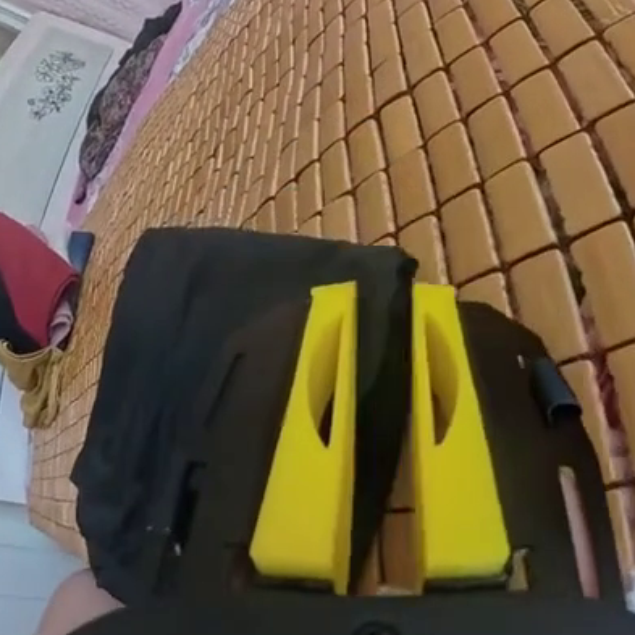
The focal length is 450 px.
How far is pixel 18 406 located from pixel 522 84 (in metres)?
1.584

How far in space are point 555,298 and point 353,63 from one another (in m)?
0.234

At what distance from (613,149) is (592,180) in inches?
0.56

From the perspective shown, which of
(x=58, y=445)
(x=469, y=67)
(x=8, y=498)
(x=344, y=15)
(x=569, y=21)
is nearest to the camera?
(x=569, y=21)

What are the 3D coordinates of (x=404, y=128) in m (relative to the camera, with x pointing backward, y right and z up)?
(-0.228, 0.046, 0.102)

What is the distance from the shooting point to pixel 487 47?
7.61 inches

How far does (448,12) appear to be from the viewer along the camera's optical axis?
0.223 meters

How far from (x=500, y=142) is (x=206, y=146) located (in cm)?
43.4

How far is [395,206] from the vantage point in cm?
21.9

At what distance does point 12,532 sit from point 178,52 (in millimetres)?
1490

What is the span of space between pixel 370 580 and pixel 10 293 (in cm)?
101.7

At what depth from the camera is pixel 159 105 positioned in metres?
0.870

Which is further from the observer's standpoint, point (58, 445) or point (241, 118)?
point (58, 445)

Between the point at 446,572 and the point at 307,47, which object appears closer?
the point at 446,572

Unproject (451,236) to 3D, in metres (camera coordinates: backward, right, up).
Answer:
(-0.186, 0.057, 0.035)

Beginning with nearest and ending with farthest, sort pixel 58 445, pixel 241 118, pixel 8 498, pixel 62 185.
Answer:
1. pixel 241 118
2. pixel 58 445
3. pixel 8 498
4. pixel 62 185

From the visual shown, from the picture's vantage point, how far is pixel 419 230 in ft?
0.664

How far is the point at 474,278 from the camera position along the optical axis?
17.4 centimetres

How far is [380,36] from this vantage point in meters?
0.272

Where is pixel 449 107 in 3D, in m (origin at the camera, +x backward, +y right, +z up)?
(-0.204, 0.065, 0.105)

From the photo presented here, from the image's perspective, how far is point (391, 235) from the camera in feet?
0.716

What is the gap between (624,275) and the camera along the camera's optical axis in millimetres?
124

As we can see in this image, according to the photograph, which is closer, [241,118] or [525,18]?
[525,18]
